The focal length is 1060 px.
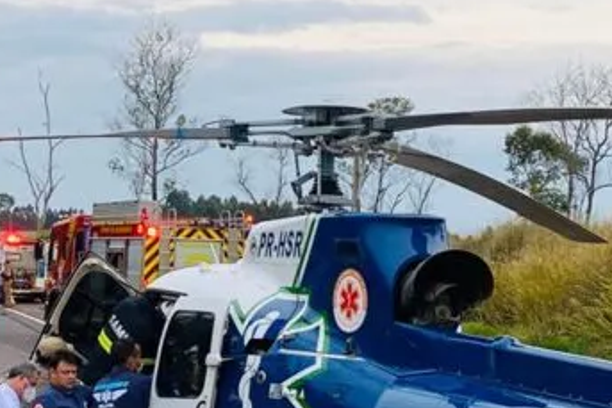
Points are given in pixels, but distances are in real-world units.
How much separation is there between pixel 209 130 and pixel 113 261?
1852 centimetres

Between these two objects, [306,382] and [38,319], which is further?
[38,319]

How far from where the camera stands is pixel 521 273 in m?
20.0

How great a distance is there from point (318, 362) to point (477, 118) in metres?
1.92

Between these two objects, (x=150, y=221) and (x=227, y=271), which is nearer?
(x=227, y=271)

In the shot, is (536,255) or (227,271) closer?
(227,271)

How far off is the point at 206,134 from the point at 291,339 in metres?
1.38

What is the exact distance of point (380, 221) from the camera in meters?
6.48

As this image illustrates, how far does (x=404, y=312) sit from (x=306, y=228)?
0.85 meters

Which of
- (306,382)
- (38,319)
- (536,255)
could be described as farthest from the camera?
(38,319)

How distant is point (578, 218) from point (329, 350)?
19025mm

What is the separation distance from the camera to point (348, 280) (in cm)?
650

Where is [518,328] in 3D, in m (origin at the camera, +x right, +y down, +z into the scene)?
(3.73, 2.22, 19.12)

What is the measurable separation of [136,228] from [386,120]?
18620 mm

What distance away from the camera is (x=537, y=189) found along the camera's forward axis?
116ft

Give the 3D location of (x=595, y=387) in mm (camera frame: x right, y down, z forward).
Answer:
(1382, 887, 5216)

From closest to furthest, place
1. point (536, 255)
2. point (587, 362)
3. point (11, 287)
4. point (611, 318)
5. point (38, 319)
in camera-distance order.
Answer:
point (587, 362)
point (611, 318)
point (536, 255)
point (38, 319)
point (11, 287)

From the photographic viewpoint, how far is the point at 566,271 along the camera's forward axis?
19.1 m

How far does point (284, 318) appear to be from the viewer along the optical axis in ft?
21.9

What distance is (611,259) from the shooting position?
18810 millimetres

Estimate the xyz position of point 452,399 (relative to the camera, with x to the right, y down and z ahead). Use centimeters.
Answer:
(77, 104, 567)

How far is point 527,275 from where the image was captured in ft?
64.9

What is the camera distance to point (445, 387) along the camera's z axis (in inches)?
230
